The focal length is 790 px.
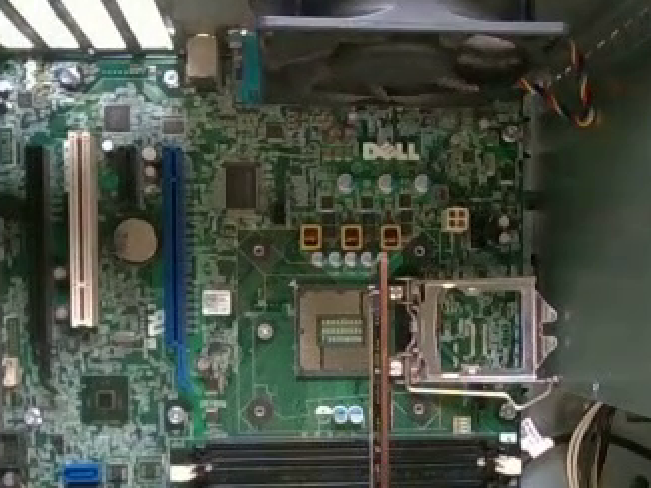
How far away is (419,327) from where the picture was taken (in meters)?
0.366

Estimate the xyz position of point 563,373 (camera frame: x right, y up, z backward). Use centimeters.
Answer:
(10.4, -5.7, -34.3)

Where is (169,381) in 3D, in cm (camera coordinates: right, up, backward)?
(-7.3, -6.4, -36.3)

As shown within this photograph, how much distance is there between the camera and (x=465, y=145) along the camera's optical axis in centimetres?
37.9

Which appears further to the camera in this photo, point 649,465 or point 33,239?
point 649,465

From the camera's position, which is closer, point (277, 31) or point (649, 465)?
point (277, 31)

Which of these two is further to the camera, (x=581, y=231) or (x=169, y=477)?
(x=169, y=477)

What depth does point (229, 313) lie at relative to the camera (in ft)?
1.204

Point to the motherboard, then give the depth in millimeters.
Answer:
(265,259), 370 millimeters

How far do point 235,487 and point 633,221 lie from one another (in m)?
0.206

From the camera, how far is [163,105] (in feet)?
1.221

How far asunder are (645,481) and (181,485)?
0.753ft

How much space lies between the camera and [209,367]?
362 mm

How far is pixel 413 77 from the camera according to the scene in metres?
0.293

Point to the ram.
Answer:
(375,439)

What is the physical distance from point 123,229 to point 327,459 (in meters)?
0.141

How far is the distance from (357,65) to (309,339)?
0.451 feet

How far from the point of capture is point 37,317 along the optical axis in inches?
13.91

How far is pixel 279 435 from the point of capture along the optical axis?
36.5 cm
